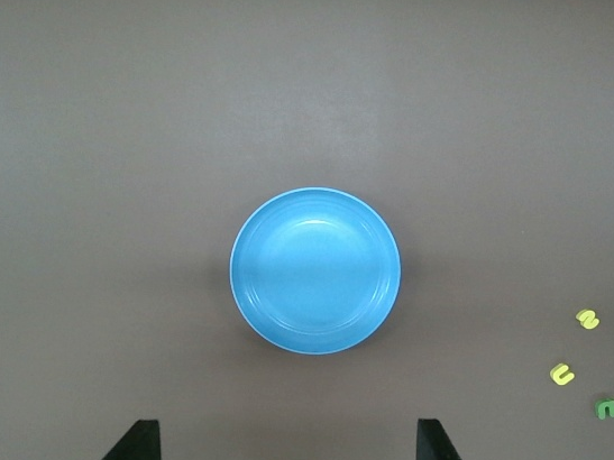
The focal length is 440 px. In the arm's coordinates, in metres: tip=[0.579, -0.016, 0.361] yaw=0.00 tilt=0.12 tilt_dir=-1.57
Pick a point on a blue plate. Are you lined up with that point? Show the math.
Blue plate: at (315, 269)
Where the gripper would land: (309, 253)
Offset right in the image ~ 0.008 m
Offset up in the image ~ -0.020 m
Image right, in the arm's axes = (cos(yaw), sin(yaw)) = (cos(0.00), sin(0.00)) = (1.000, 0.000)
Image up, in the arm's axes = (-sin(yaw), cos(yaw)) = (0.000, 1.000)
Move = offset right * image right + offset up * image up = 0.008 * (1.000, 0.000) + (-0.020) * (0.000, 1.000) = (0.008, -0.020) m
Goal = tip + move = (0.579, -0.016) + (0.008, -0.020) = (0.587, -0.036) m
Distance to move = sqrt(0.008**2 + (-0.020)**2) = 0.022 m
Lined up (within 0.02 m)? 0.022 >= 0.02, so no
